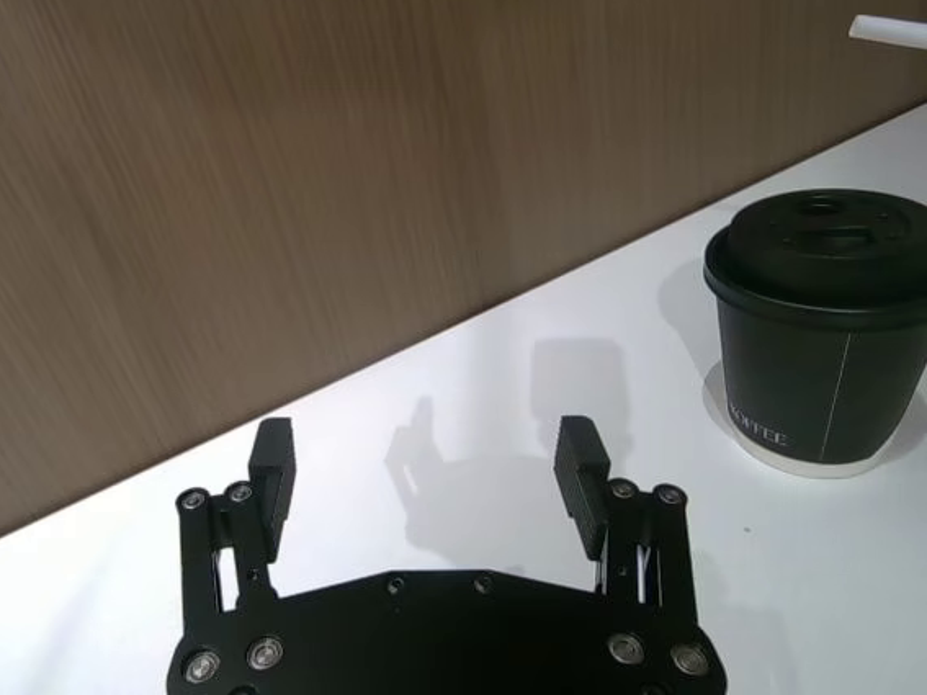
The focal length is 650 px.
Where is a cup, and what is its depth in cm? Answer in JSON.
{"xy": [821, 329], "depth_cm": 23.1}
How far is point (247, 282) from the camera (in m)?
0.372
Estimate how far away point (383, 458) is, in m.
0.352
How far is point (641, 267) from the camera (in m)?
0.467
